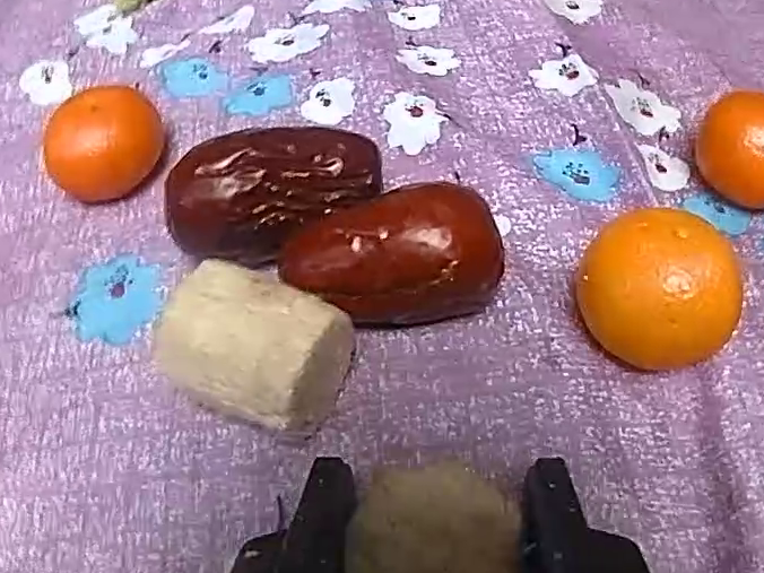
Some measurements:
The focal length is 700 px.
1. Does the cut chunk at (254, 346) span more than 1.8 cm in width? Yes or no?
Yes.
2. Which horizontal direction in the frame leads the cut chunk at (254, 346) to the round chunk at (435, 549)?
right
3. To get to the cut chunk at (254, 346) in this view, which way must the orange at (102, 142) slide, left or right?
right
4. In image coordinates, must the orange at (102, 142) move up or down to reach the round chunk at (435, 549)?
down
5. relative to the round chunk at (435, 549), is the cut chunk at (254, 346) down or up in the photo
up
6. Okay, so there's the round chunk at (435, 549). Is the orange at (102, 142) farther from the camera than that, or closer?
farther
